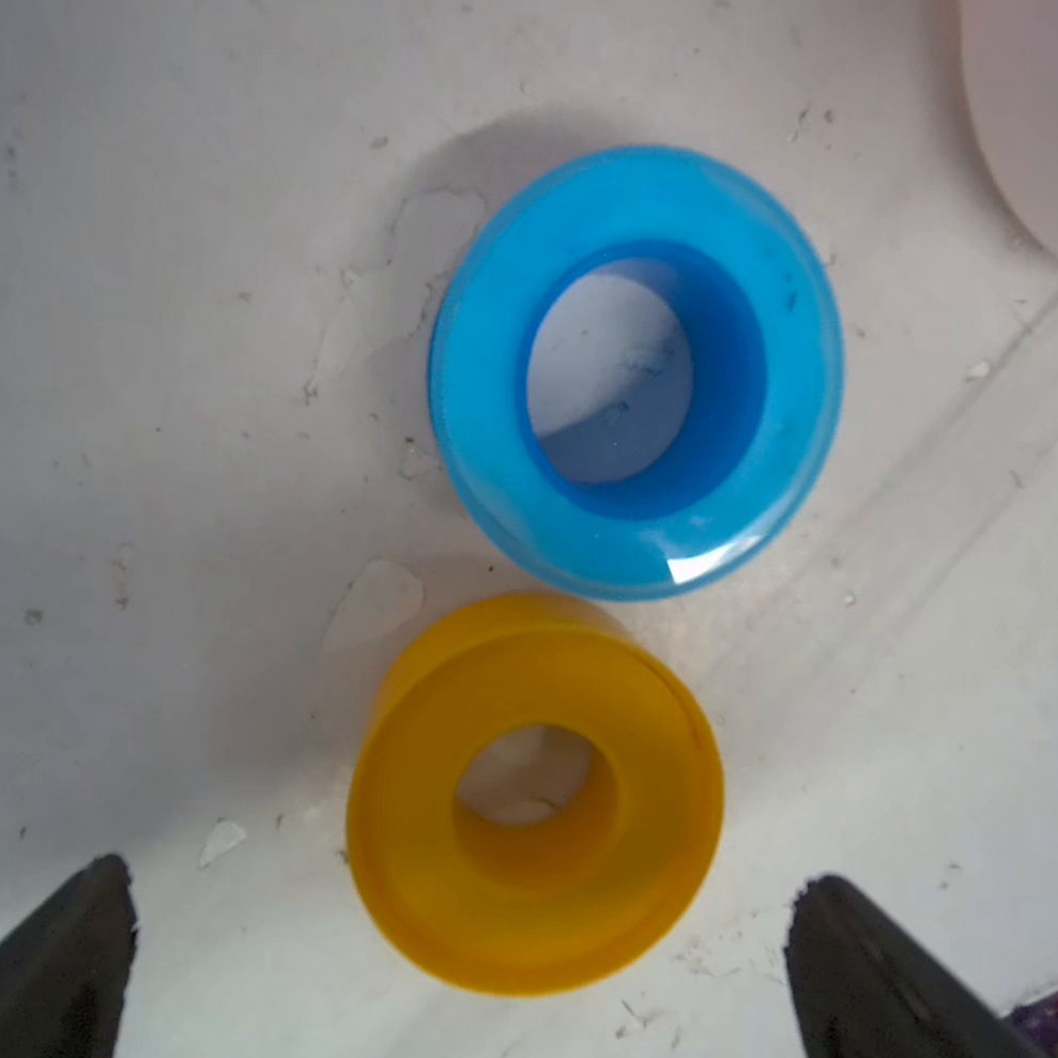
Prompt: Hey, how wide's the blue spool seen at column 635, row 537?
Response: Approximately 0.054m.

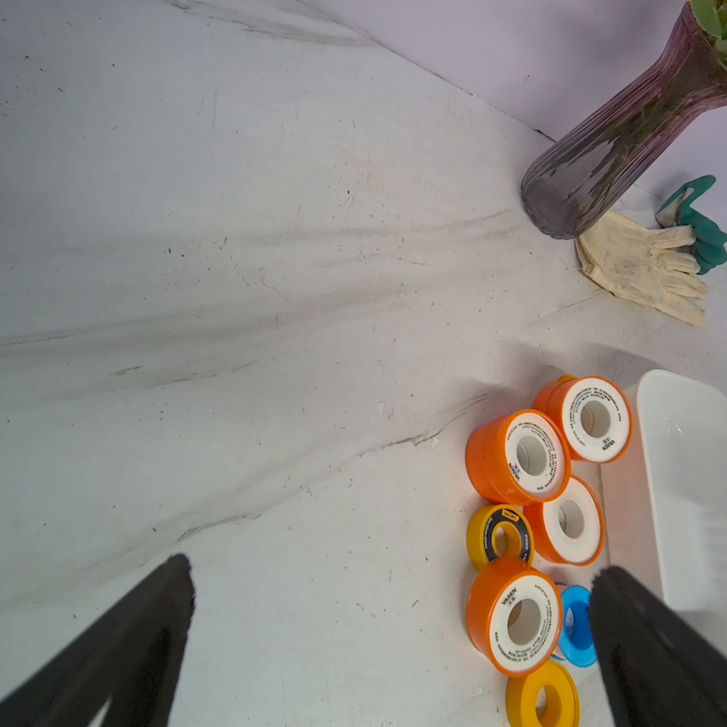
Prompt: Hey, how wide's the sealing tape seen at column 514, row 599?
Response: Approximately 0.076m.

